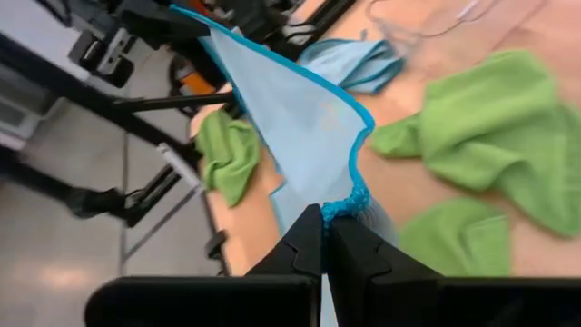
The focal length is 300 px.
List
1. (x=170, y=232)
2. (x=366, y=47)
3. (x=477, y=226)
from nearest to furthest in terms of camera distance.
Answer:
(x=477, y=226) < (x=366, y=47) < (x=170, y=232)

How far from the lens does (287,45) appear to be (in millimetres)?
674

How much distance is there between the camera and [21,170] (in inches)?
24.71

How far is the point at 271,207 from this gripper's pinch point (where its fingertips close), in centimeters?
45.1

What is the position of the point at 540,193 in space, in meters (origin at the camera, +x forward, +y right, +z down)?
(0.307, 0.262, 0.029)

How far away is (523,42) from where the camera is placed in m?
0.412

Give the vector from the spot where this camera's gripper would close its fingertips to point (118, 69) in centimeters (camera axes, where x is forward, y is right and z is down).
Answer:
(18.5, -18.6, -11.6)

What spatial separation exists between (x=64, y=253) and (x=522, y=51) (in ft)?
13.380

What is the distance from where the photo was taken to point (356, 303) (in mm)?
67

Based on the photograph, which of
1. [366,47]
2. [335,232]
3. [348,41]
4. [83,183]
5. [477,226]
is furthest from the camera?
[83,183]

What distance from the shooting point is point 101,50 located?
273 mm

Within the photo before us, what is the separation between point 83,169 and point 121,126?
400.9cm

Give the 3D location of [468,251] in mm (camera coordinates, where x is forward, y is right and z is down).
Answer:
(327, 198, 95)

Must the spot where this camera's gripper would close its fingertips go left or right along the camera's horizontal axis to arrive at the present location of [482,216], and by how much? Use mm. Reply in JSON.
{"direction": "right", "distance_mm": 210}

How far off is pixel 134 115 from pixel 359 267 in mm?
692

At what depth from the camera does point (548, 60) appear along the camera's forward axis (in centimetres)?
38.2

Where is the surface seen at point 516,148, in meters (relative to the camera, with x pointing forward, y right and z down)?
(0.334, 0.257, -0.021)

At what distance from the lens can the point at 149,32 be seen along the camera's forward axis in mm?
285

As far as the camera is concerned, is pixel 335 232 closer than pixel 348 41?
Yes

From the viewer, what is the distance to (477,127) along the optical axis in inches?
13.88

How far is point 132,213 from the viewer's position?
80.6 centimetres

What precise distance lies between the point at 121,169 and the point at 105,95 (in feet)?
9.855

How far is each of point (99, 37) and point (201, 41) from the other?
93 mm

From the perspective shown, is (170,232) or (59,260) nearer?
(170,232)

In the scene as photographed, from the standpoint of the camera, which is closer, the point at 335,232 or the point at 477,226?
the point at 335,232

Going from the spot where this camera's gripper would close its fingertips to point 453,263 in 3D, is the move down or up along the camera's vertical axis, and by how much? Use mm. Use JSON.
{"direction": "down", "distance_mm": 93}

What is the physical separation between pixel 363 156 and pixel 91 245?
10.853 ft
